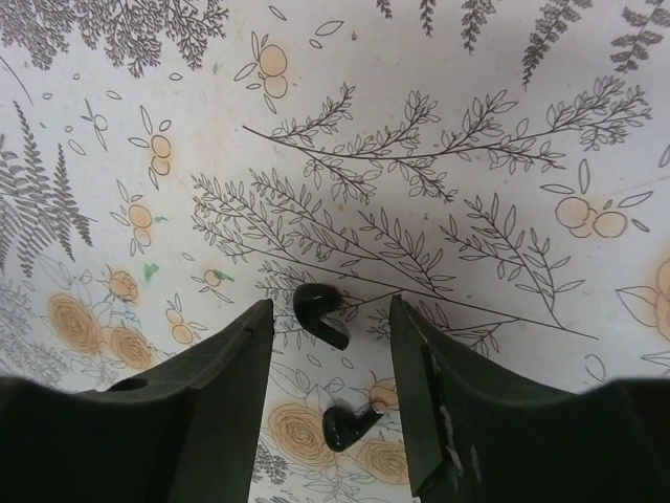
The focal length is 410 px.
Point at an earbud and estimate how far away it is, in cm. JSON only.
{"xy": [315, 299], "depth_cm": 15.8}
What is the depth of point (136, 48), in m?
0.152
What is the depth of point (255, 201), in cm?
15.8
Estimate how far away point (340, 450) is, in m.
0.180
